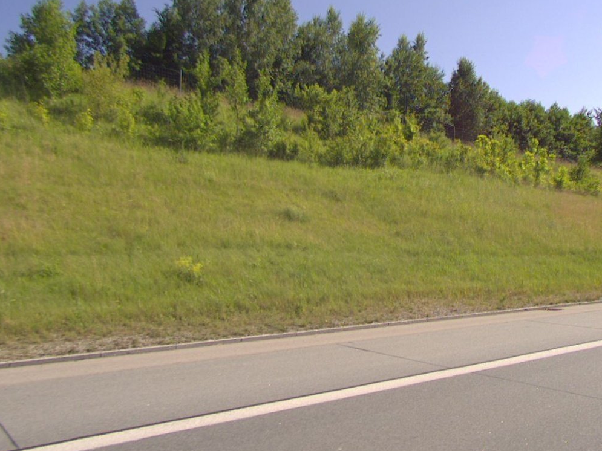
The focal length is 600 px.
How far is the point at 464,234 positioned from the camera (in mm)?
20188

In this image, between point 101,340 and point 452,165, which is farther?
point 452,165

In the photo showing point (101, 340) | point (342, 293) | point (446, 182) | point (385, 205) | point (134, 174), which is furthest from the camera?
point (446, 182)

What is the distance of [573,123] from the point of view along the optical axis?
62.5 metres

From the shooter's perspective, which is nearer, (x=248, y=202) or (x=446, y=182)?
(x=248, y=202)

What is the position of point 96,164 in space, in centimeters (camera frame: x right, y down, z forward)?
(-571, -166, 1758)

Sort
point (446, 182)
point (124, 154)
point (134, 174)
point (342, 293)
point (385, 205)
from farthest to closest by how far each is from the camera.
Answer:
1. point (446, 182)
2. point (385, 205)
3. point (124, 154)
4. point (134, 174)
5. point (342, 293)

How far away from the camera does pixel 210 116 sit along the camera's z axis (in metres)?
24.6

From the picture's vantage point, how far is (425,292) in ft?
48.8

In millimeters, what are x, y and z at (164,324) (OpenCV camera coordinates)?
(-2269, 1610, 10340)

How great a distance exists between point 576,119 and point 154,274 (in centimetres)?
6116

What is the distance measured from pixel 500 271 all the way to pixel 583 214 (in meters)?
15.7

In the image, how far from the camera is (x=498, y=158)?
3394cm

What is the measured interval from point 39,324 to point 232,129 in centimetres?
1402

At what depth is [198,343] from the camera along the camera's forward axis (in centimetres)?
966

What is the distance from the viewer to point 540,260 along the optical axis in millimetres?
20181

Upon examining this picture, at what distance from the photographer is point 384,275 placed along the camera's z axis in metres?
15.0

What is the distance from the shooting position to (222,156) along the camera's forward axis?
21.5 m

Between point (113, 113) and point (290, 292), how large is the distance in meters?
12.7

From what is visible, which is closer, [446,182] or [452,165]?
[446,182]

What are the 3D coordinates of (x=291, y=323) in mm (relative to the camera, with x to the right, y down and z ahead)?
(-150, 1761, 11235)

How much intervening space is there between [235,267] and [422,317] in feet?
13.7

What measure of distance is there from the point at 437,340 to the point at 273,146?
15.9m
